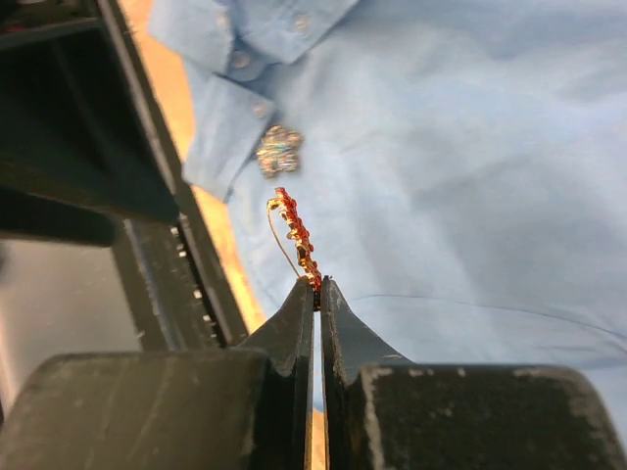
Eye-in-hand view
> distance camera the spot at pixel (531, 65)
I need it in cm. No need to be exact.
~19 centimeters
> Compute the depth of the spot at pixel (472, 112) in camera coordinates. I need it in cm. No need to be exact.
~21 centimeters
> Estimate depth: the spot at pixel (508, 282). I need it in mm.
~205 millimeters
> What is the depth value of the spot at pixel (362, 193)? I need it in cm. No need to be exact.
~25 centimeters
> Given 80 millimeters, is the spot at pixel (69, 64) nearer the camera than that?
No
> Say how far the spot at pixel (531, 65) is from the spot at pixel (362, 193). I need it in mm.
~114 millimeters
